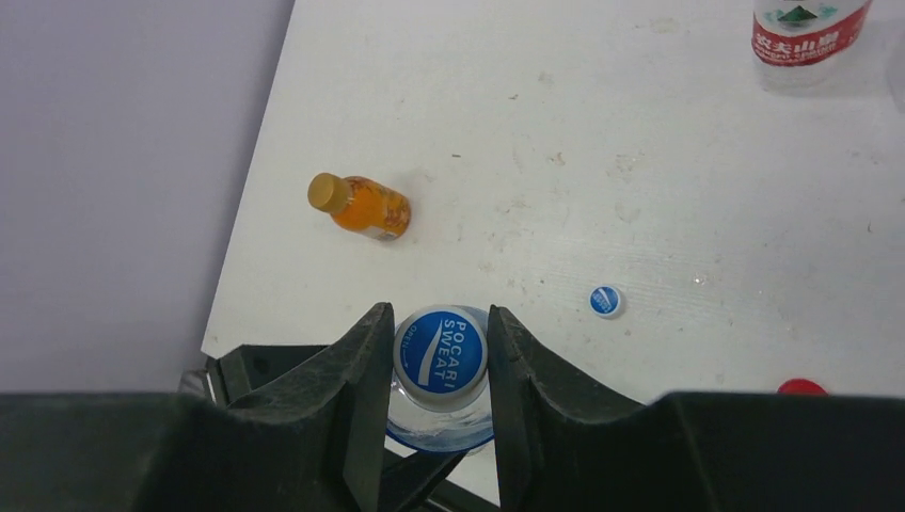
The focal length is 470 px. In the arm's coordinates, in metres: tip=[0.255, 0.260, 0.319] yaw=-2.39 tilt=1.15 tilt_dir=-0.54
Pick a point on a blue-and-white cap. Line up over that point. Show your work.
Blue-and-white cap: at (441, 357)
Going straight down, the gripper lands at: (439, 311)
Error right in the picture: about 0.005 m
Error up in the picture: about -0.015 m
Picture right, in the arm's axes = (cos(yaw), sin(yaw)) = (cos(-2.39), sin(-2.39)) = (-0.731, -0.683)
Picture up, in the arm's axes = (-sin(yaw), cos(yaw)) = (0.683, -0.731)
Move = error right * picture right + error up * picture up = 0.005 * (-0.731, -0.683) + (-0.015) * (0.683, -0.731) = (-0.014, 0.008) m
New position = tip + move = (0.255, 0.260) + (-0.014, 0.008) = (0.241, 0.268) m
Distance to move = sqrt((-0.014)^2 + 0.008^2) = 0.016 m
Lined up already (within 0.02 m)? 0.016 < 0.02, so yes
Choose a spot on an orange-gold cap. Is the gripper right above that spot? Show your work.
Orange-gold cap: at (323, 191)
Going straight down, the gripper lands at: (439, 311)
Error right in the picture: about -0.269 m
Error up in the picture: about 0.150 m
Picture right, in the arm's axes = (cos(yaw), sin(yaw)) = (cos(-2.39), sin(-2.39)) = (-0.731, -0.683)
Picture up, in the arm's axes = (-sin(yaw), cos(yaw)) = (0.683, -0.731)
Move = error right * picture right + error up * picture up = -0.269 * (-0.731, -0.683) + 0.150 * (0.683, -0.731) = (0.299, 0.074) m
New position = tip + move = (0.255, 0.260) + (0.299, 0.074) = (0.554, 0.334) m
Distance to move = sqrt(0.299^2 + 0.074^2) = 0.308 m
Lined up (within 0.02 m)? 0.308 >= 0.02, so no
